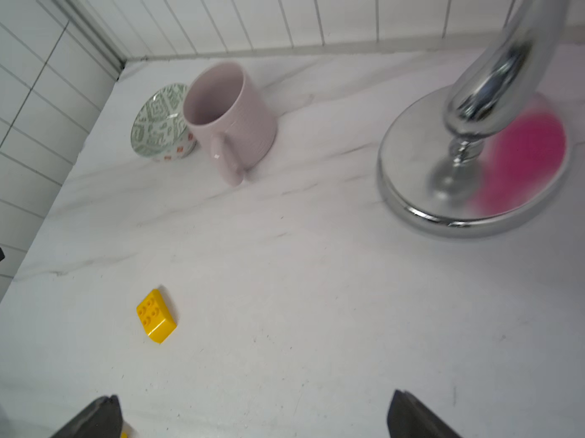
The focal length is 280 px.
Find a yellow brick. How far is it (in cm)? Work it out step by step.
Location: (159, 323)
Edges: (145, 298), (165, 338)
Span in the image = sqrt((165 - 145)^2 + (338 - 298)^2) = 45 px
Actual span: about 5.5 cm
Depth = focal length * actual span / span in the image = 280 * 5.5 / 45 = 34.2 cm
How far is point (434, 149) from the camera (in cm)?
27.4
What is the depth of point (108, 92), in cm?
69.4
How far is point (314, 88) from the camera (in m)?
0.39
